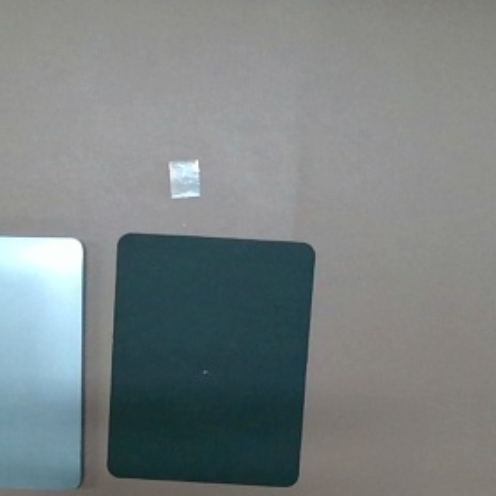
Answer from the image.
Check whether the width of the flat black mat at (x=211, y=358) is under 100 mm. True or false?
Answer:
false
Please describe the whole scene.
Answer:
A plain brownish surface fills the view. A dark rectangle with rounded corners lies on it, with part of a silvery flat object at the left edge. A small shiny square scrap sits above the dark rectangle.
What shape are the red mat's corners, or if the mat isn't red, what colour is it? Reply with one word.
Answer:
Black
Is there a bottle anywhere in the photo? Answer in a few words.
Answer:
No, there's no bottle.
